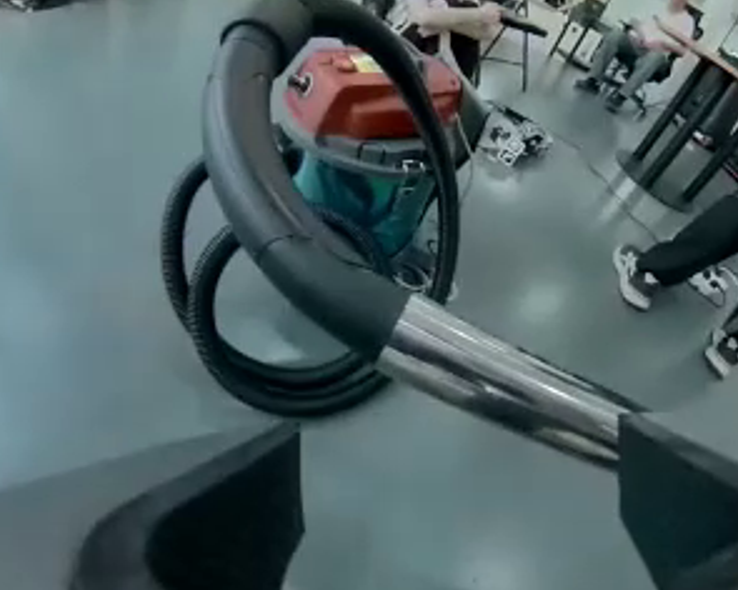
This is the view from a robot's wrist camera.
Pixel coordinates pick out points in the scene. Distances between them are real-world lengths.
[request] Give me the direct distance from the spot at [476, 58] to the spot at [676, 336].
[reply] 129.2 centimeters
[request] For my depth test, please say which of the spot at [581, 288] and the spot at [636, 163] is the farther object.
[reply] the spot at [636, 163]
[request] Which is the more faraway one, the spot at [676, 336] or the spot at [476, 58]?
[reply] the spot at [476, 58]
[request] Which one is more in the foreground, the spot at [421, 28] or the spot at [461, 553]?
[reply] the spot at [461, 553]
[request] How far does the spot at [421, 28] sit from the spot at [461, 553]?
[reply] 152.7 centimeters
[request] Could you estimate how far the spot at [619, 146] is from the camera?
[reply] 185.7 centimeters
